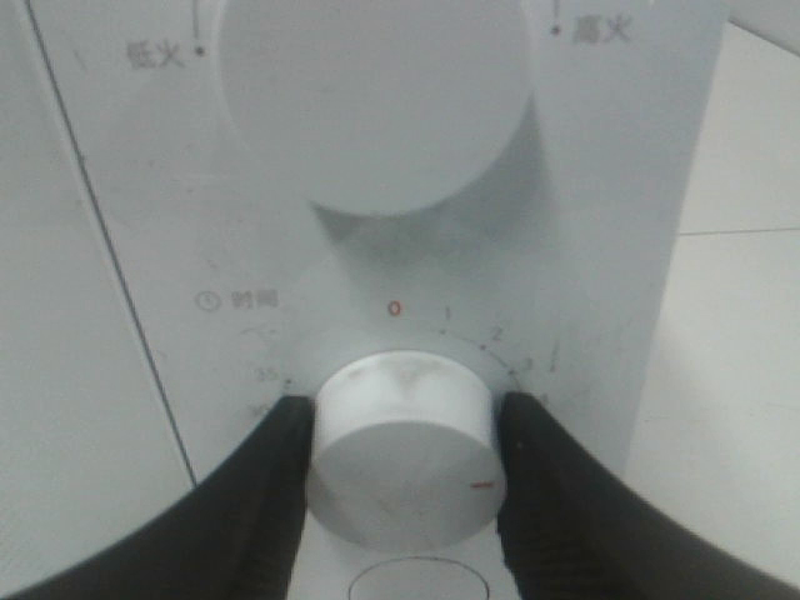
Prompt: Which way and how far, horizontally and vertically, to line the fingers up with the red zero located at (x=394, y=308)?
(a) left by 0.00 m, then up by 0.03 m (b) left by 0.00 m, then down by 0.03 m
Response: (a) left by 0.00 m, then up by 0.03 m

